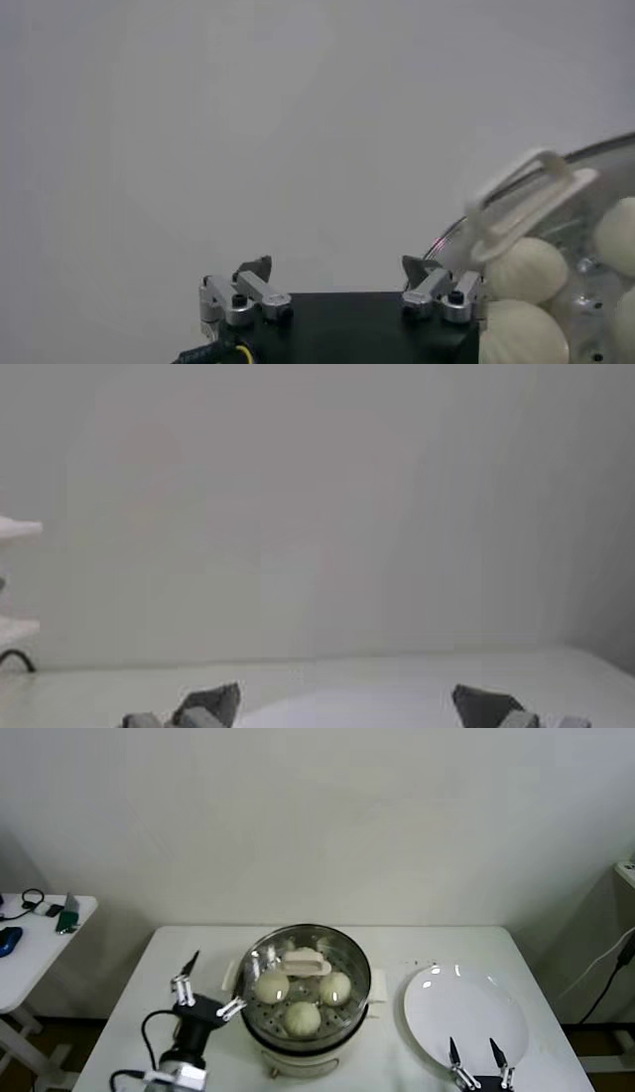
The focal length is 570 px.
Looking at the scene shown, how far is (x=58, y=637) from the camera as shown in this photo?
2.204 feet

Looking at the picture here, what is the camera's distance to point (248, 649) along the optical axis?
2.219 ft

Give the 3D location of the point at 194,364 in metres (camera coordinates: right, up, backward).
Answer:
(-0.138, 0.203, -0.641)

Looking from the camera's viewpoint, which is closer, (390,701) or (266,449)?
(390,701)

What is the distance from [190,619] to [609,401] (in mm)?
553

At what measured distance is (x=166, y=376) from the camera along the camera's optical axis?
643mm

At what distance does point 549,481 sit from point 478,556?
0.392ft

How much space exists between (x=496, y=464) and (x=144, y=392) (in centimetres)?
41.2

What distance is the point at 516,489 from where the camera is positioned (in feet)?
2.175

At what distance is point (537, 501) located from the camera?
2.184 feet

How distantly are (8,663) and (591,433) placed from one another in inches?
29.11

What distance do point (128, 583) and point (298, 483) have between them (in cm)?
23.1

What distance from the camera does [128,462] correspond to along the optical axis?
65.6 cm

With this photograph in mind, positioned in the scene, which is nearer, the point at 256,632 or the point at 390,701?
the point at 390,701

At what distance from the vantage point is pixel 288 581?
66.8cm

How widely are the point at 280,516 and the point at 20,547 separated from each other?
308 mm

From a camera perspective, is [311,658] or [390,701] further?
[311,658]

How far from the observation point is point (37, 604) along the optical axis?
66.8cm

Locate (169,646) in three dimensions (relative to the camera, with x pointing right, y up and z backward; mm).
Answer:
(-177, -120, -675)

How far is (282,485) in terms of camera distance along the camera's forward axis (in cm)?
65.4

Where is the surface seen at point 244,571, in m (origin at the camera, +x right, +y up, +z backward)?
(-0.086, -0.031, -0.665)
